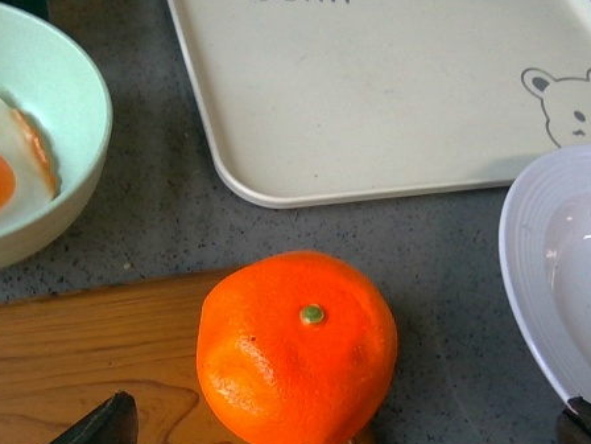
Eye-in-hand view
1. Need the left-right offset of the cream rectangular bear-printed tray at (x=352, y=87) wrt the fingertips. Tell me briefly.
About 2.7 cm to the right, I think.
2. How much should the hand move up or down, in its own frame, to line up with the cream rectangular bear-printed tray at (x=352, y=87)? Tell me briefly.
Offset is 1.9 cm up.
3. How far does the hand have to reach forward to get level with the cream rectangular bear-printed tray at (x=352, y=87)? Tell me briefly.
About 28.2 cm, forward only.
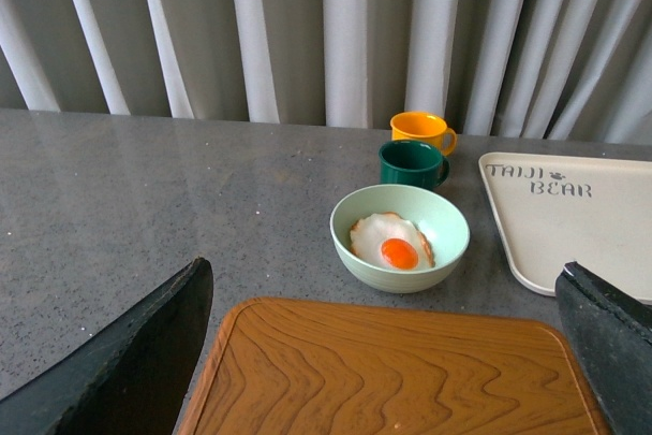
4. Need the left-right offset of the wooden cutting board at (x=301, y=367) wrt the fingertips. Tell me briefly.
About 3.9 cm to the left, I think.
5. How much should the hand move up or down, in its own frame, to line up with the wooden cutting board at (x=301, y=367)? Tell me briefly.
Offset is 20.9 cm down.
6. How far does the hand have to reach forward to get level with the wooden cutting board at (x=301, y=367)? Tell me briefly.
About 13.0 cm, forward only.
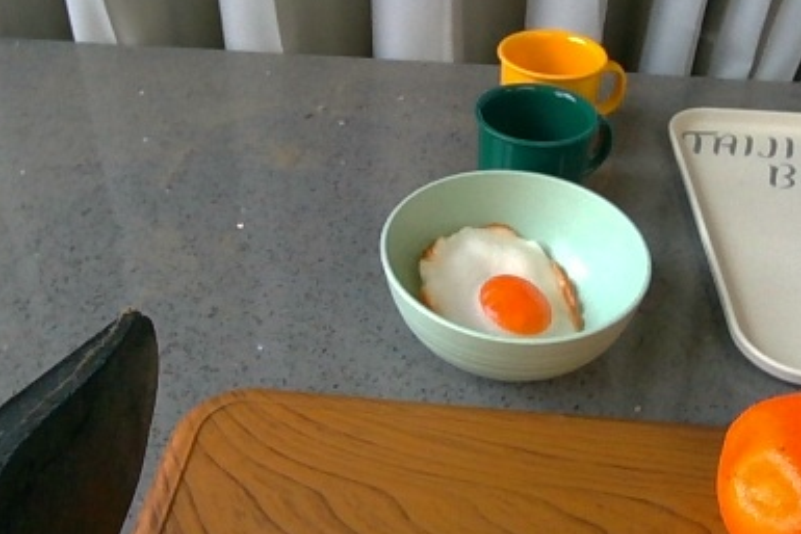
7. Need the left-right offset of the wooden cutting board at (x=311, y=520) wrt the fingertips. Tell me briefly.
About 4.6 cm to the left, I think.
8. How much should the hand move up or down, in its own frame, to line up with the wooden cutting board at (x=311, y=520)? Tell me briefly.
Offset is 20.7 cm down.
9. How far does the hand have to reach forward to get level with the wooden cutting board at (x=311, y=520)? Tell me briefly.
About 13.1 cm, forward only.
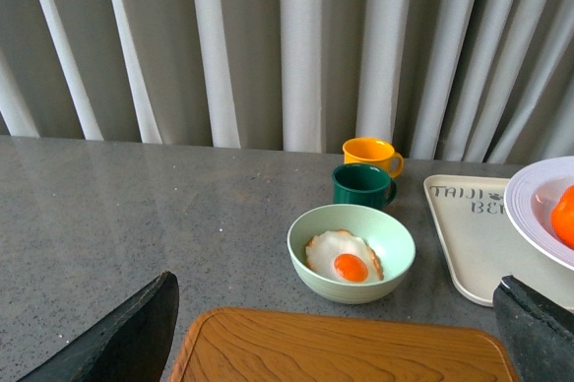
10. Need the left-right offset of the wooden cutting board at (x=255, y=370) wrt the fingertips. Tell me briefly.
About 4.3 cm to the left, I think.
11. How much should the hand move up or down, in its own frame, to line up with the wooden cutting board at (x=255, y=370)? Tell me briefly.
Offset is 20.9 cm down.
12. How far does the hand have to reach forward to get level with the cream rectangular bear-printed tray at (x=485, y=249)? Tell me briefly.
About 30.5 cm, forward only.
